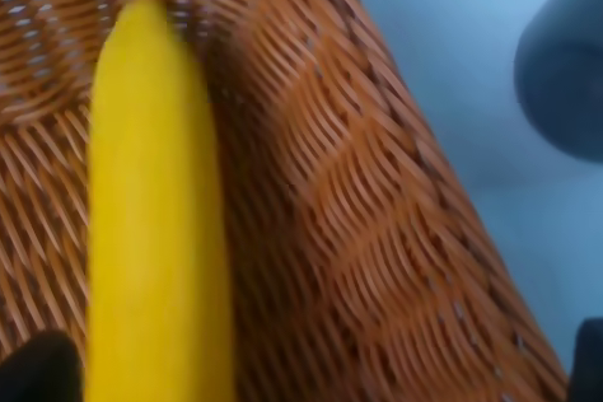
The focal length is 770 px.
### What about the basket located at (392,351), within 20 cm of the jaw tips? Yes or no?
Yes.

